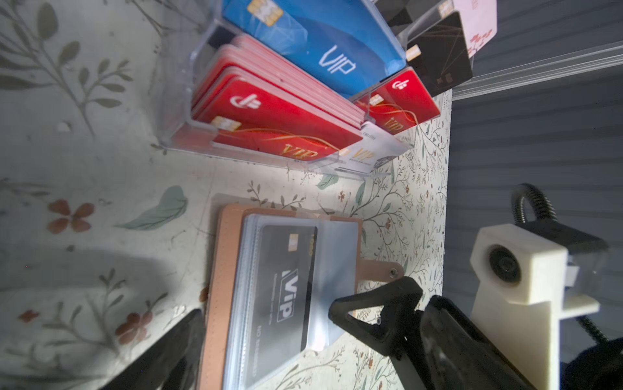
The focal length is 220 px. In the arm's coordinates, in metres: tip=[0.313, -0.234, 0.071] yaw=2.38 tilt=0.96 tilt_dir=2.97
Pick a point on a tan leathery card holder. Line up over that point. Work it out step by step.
Tan leathery card holder: at (225, 257)
Spot straight below the gripper: (246, 292)
Error right in the picture ≈ -0.009 m
Error up in the picture ≈ 0.020 m
Picture right, in the arm's axes = (cos(yaw), sin(yaw)) = (cos(2.38), sin(2.38)) = (-0.724, 0.690)
Picture up, in the arm's axes = (-sin(yaw), cos(yaw)) = (-0.690, -0.724)
Move = error right × picture right + error up × picture up = -0.009 × (-0.724, 0.690) + 0.020 × (-0.690, -0.724) = (-0.007, -0.021) m
New position = tip + move = (0.313, -0.234) + (-0.007, -0.021) = (0.306, -0.255) m
Distance to move = √((-0.007)² + (-0.021)²) = 0.022 m
Lined up before moving (within 0.02 m)? 0.022 ≥ 0.02, so no
